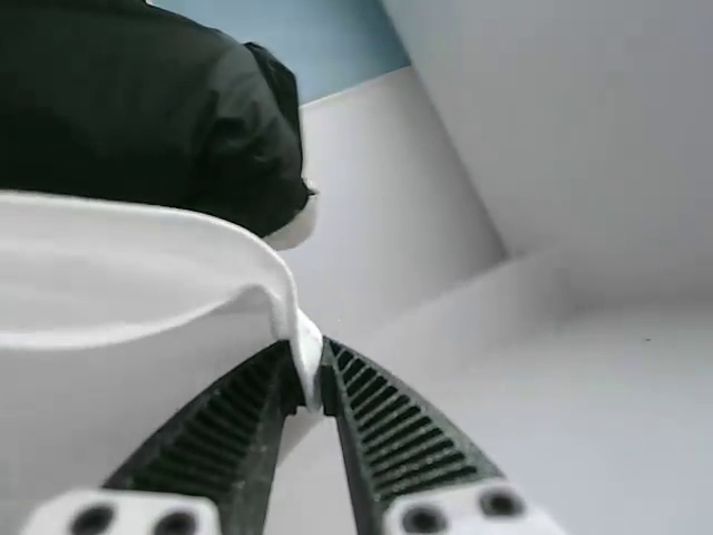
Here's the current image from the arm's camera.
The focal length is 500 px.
From the look of it, the spot at (338, 26) is 111.4 centimeters from the camera.
Of the spot at (416, 205) and the spot at (505, 110), nearest the camera position is the spot at (505, 110).
The image puts the spot at (540, 258) at a depth of 109.6 centimeters.
In this image, the depth of the spot at (397, 226) is roughly 118.4 centimeters.
